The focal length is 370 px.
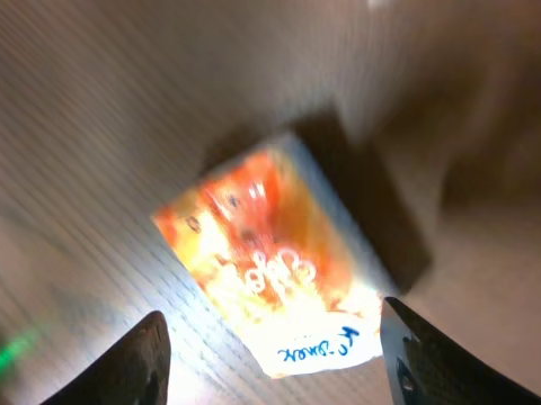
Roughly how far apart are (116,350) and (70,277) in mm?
133

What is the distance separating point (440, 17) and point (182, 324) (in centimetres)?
15.6

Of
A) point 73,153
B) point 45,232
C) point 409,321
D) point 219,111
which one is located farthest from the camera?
point 45,232

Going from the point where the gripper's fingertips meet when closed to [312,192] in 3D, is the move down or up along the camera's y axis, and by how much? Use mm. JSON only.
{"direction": "up", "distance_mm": 37}

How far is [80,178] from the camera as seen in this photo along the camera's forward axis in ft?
0.514

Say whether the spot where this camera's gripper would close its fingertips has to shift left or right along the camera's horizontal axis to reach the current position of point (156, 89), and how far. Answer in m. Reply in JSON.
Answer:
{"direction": "left", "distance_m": 0.039}

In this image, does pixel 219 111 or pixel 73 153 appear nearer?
pixel 219 111

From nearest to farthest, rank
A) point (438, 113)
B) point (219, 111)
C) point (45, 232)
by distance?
point (438, 113), point (219, 111), point (45, 232)

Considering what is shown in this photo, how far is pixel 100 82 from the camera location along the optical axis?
136 mm

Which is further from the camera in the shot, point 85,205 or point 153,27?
point 85,205

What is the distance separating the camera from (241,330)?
120 mm

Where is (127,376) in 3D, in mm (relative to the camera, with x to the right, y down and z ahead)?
(-27, 33, 69)

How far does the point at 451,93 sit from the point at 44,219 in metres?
0.179

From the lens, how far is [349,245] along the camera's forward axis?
11.0cm

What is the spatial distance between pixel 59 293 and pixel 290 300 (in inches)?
5.63

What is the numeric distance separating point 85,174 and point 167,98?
0.056 meters

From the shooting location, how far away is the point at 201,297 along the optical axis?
161 mm

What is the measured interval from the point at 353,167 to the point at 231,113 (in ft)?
0.147

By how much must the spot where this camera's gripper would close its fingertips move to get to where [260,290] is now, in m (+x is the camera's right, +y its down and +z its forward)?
(-0.001, -0.007, 0.019)

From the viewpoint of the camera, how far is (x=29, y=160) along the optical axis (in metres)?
0.162

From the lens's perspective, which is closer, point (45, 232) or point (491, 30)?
point (491, 30)

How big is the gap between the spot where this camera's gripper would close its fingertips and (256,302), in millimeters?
21

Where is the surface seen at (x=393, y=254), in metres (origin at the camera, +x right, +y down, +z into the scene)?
(0.042, 0.018, 0.126)

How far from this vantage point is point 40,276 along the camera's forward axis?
0.191 metres

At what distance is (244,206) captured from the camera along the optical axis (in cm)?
10.5

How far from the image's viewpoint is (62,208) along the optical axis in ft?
0.548

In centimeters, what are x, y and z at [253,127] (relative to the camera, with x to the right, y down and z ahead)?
(-0.6, -2.6, 12.5)
